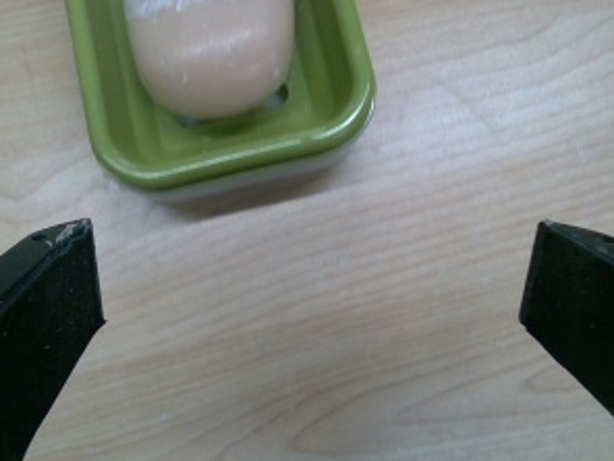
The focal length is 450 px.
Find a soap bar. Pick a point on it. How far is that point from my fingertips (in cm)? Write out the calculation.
Where the fingertips would meet: pixel (302, 260), depth ≈ 11.4 cm
Soap bar: pixel (210, 28), depth ≈ 13.9 cm
Ahead = object depth − fingertip depth = 13.9 − 11.4 = 2.5 cm
Right of the fingertips ≈ -2.6 cm
Down from the fingertips ≈ -7.0 cm
Straight-line distance = √(ahead² + right² + down²) = √(2.5² + (-2.6)² + (-7.0)²) = 7.9 cm
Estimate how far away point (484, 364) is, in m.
0.165
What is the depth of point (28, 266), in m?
0.073
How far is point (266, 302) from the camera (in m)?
0.170
